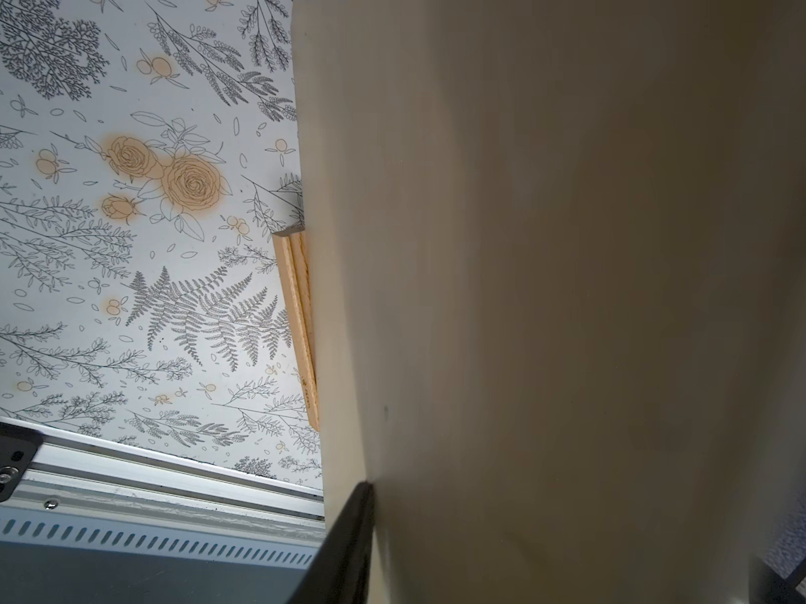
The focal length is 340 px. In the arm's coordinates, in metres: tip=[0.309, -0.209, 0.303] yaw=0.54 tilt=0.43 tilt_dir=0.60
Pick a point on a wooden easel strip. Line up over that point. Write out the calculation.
Wooden easel strip: pixel (288, 240)
Spot straight below the gripper: (307, 250)
Error right in the picture ≈ -0.013 m
Error up in the picture ≈ 0.010 m
Picture right, in the arm's axes = (cos(yaw), sin(yaw)) = (cos(0.54), sin(0.54)) = (0.858, 0.514)
Picture up, in the arm's axes = (-sin(yaw), cos(yaw)) = (-0.514, 0.858)
Move = error right × picture right + error up × picture up = -0.013 × (0.858, 0.514) + 0.010 × (-0.514, 0.858) = (-0.016, 0.002) m
Goal = tip + move = (0.309, -0.209) + (-0.016, 0.002) = (0.293, -0.207) m
Distance to move = √((-0.016)² + 0.002²) = 0.016 m
Lined up before moving (within 0.02 m)? 0.016 < 0.02, so yes
